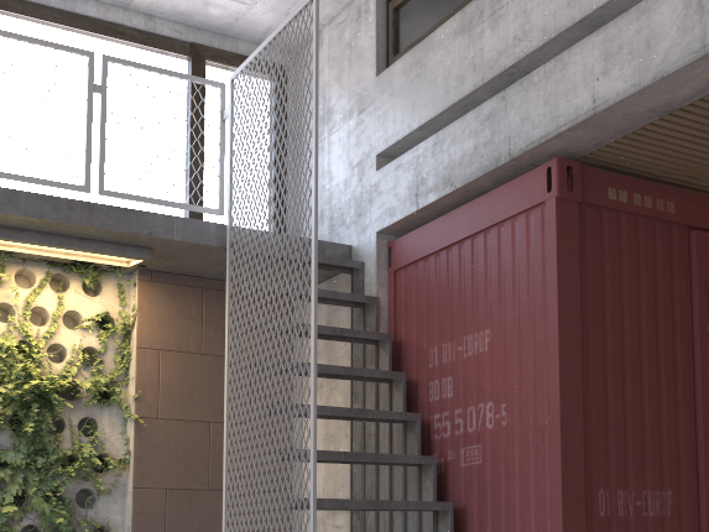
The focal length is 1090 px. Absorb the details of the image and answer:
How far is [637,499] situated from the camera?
5.89 meters

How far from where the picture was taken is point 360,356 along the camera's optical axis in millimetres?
7676

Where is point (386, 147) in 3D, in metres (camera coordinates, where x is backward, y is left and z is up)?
(-7.73, -0.23, 0.80)

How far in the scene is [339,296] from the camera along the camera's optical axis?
7.44 m

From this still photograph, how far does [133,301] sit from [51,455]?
4.15ft

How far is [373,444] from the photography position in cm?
735

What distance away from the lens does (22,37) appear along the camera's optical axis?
7.25 meters

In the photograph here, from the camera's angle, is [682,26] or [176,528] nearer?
[682,26]

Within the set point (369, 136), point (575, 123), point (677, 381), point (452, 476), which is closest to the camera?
point (575, 123)

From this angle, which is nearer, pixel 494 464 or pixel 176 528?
pixel 494 464

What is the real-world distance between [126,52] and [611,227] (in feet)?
13.9

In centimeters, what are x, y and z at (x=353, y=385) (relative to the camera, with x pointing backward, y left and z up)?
(-772, 1, -85)

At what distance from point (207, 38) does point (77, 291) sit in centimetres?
233

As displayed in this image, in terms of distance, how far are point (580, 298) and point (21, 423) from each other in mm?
3975

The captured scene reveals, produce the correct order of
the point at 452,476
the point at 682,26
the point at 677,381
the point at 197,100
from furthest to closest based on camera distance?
the point at 197,100
the point at 452,476
the point at 677,381
the point at 682,26

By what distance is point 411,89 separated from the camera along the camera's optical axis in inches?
296

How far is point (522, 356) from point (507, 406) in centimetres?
31

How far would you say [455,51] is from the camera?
7050 millimetres

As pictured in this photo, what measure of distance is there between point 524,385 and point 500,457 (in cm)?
46

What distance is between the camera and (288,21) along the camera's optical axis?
22.6ft

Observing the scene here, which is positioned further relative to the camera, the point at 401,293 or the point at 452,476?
the point at 401,293

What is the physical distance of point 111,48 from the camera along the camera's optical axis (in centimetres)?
864

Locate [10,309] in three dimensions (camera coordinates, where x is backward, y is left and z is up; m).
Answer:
(-7.87, 2.39, -0.33)
